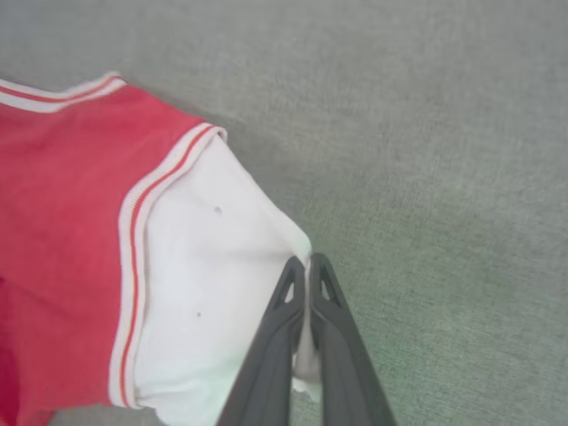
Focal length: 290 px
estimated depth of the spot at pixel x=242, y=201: 14.6 cm
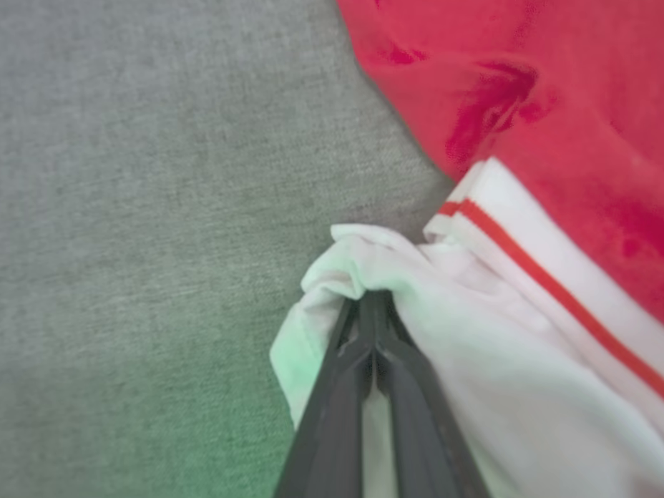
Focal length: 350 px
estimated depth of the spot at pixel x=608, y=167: 7.7 cm
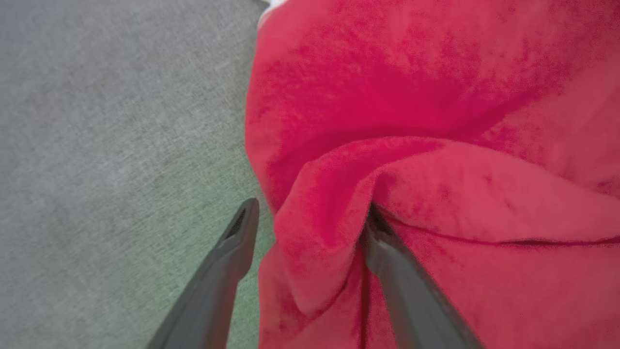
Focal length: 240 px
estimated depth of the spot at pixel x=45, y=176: 12.4 cm
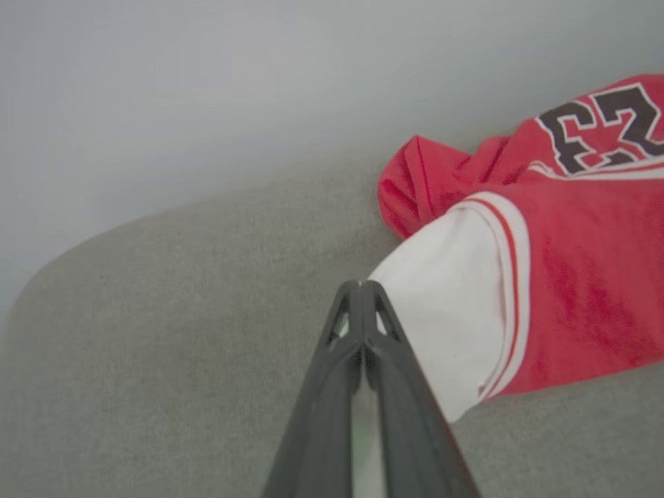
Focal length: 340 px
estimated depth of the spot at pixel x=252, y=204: 28.2 cm
